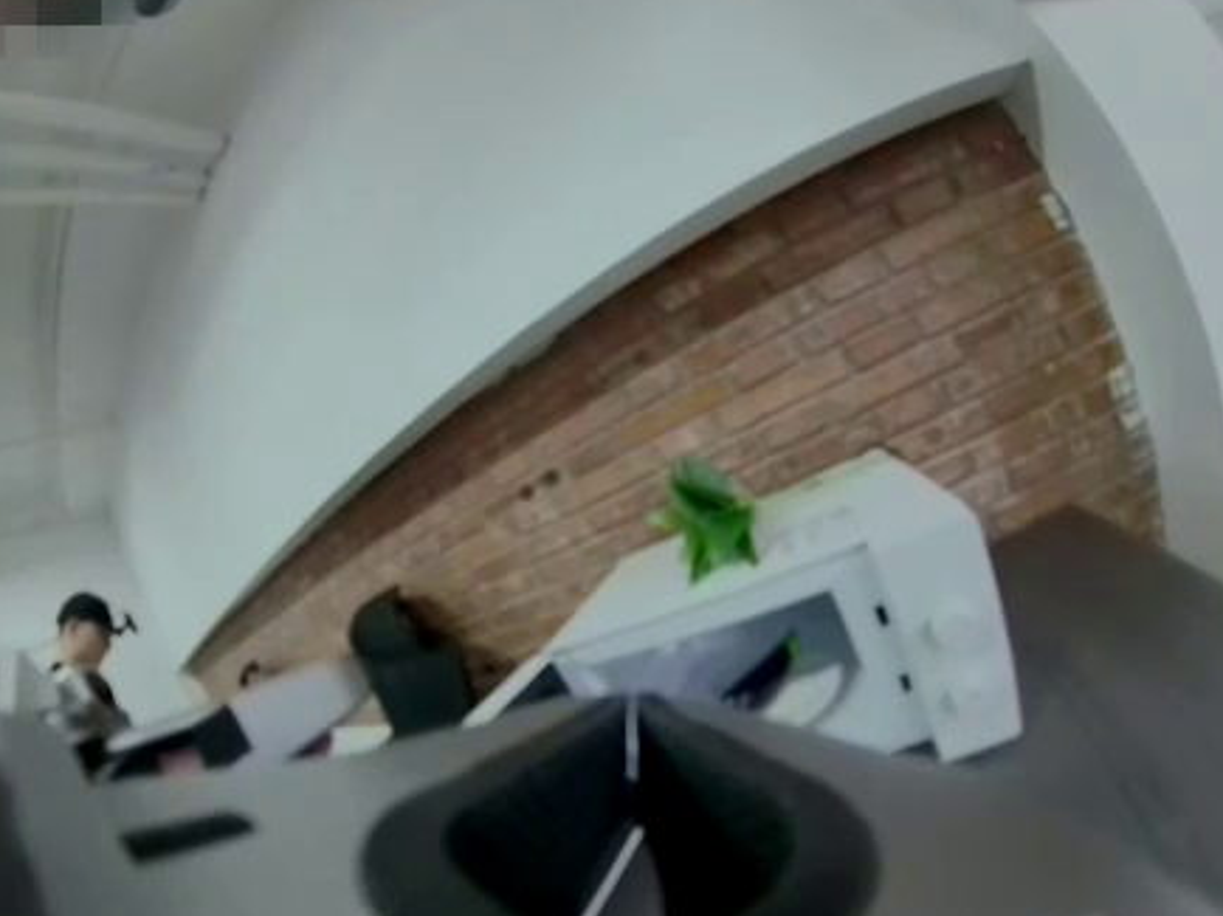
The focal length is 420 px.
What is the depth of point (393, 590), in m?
0.94
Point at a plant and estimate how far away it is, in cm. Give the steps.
Location: (711, 514)
Endpoints: (682, 536), (742, 496)
Apparent size = sqrt((742 - 682)^2 + (536 - 496)^2) = 72 px
Physical size ≈ 7.7 cm
Distance from the camera = focal length * physical size / apparent size = 420 * 7.7 / 72 = 44.9 cm
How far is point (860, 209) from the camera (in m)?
0.55
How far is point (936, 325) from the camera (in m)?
0.55
